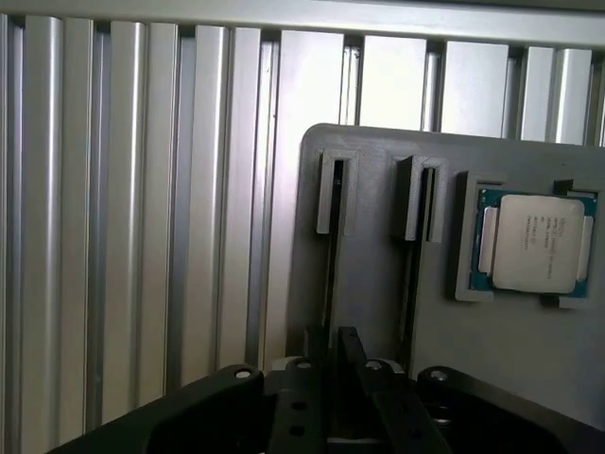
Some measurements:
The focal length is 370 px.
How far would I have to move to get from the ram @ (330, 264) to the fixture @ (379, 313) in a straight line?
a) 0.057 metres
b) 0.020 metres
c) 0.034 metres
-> c
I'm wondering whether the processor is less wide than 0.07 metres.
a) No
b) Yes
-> b
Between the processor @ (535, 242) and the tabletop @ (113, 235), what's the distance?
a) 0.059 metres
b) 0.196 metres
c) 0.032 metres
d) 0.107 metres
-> b
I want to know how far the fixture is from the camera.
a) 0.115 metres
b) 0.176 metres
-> b
